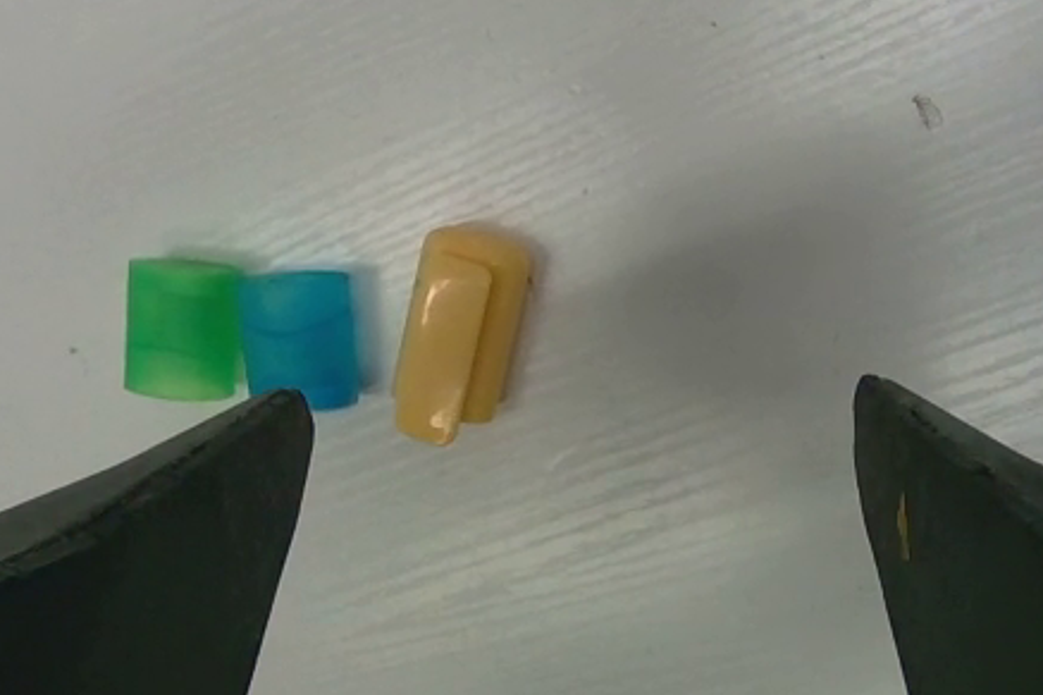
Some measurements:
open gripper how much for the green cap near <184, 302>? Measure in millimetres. Close to 26 mm.
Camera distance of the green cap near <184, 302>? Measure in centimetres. Approximately 21.3 cm.
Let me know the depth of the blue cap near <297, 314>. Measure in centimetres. Roughly 20.8 cm.
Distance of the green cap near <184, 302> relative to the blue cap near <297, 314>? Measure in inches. Best guess: 1.1 in.
